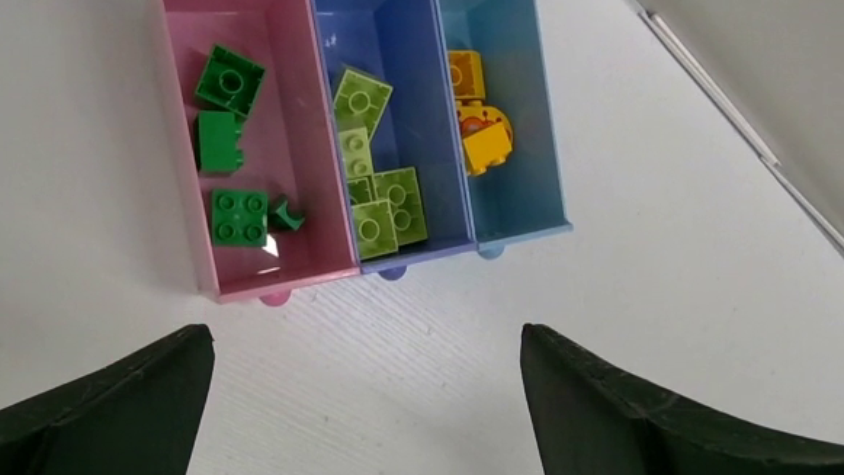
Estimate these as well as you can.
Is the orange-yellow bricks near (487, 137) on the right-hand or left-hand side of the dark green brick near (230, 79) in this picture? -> Right.
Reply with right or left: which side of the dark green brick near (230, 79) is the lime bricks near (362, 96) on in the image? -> Right.
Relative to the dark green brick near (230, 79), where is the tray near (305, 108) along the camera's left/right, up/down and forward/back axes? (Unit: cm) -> 4 cm to the right / 2 cm down / 1 cm back.
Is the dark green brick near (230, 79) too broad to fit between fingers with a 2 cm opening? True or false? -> True.
